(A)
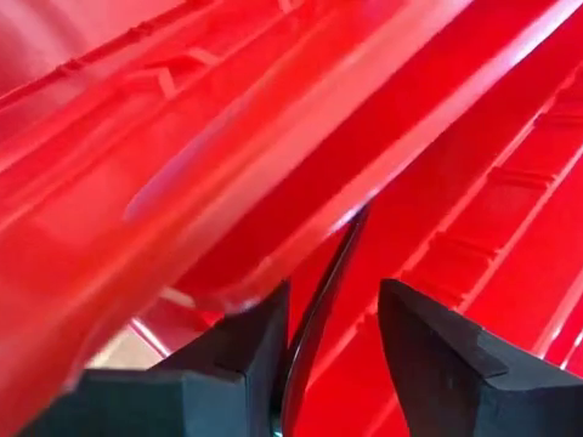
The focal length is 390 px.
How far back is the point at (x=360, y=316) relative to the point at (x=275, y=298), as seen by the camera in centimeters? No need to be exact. 7
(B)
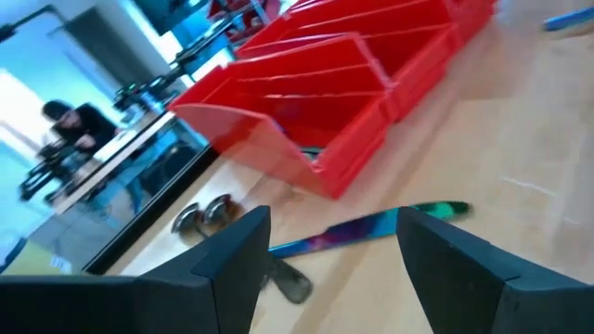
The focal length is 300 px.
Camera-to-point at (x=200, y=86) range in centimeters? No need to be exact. 45
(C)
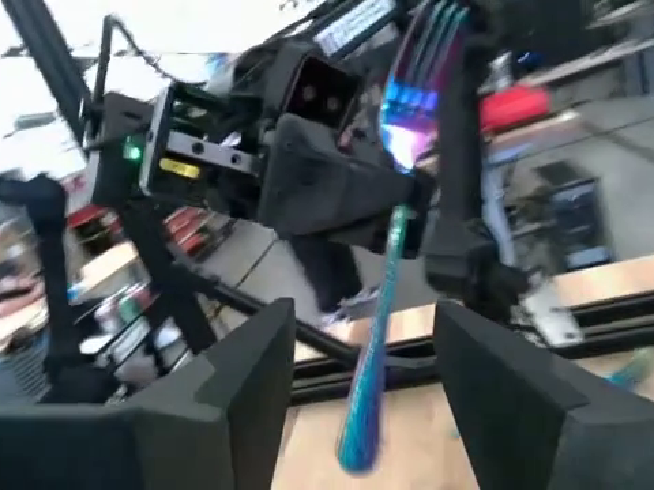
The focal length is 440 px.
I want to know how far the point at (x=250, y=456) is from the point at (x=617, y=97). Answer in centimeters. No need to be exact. 587
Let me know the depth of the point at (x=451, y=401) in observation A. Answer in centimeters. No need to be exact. 6
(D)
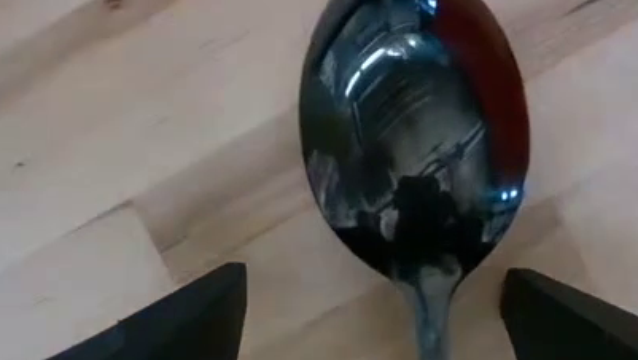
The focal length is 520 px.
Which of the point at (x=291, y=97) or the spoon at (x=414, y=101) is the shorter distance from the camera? spoon at (x=414, y=101)
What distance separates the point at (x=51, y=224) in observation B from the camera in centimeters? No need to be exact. 278
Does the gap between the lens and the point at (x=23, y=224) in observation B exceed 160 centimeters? yes
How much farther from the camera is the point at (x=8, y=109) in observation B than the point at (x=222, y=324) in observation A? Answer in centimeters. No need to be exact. 272
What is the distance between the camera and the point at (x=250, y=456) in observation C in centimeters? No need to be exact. 7
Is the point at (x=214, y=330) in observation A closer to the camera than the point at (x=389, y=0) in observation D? yes
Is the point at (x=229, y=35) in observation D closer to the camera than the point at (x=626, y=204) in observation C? yes
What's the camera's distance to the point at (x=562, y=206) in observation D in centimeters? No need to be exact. 11
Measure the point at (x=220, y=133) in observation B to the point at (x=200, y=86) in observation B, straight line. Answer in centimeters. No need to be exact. 13
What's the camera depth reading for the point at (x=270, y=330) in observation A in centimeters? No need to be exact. 7
